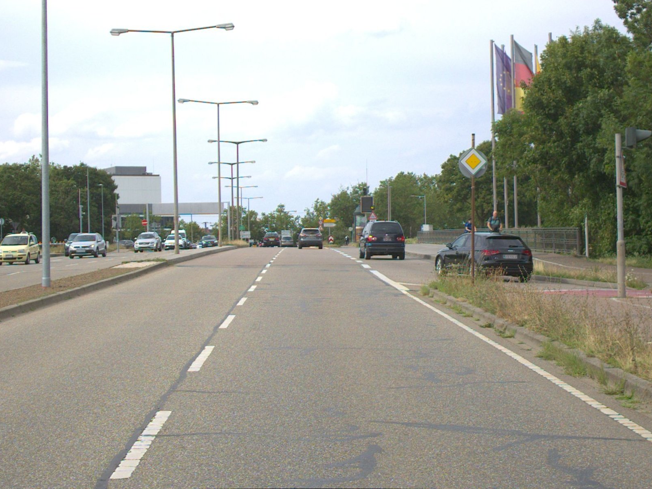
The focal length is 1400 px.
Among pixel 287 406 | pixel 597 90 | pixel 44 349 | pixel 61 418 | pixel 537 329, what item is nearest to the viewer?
pixel 61 418

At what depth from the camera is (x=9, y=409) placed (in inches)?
454

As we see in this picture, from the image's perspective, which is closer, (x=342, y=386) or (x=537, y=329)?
(x=342, y=386)

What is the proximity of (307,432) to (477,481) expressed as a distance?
2.15 m

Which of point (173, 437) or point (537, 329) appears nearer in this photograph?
point (173, 437)

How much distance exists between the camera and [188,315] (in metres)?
22.9

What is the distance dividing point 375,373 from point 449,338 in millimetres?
4558

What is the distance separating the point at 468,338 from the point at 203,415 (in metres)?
7.98

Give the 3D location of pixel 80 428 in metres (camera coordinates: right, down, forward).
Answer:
(-1.84, 1.38, 10.48)

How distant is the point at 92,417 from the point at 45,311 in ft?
42.4

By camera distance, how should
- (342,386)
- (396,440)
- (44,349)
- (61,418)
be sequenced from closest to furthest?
(396,440), (61,418), (342,386), (44,349)

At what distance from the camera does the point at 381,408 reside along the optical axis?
11698 millimetres

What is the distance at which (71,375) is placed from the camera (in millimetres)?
14034

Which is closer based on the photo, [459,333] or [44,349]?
[44,349]

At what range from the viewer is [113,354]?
52.7 feet

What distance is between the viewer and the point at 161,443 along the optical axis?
970 cm

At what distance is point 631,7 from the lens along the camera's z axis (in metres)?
48.9

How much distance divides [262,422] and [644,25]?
131 feet

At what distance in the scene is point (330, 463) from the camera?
903 centimetres

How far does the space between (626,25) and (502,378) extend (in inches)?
1417

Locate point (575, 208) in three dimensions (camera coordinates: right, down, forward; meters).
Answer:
(10.05, -1.42, 56.38)

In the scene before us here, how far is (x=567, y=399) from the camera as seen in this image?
12.4 meters

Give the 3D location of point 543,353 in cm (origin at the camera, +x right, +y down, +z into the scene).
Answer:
(257, 129, 1657)
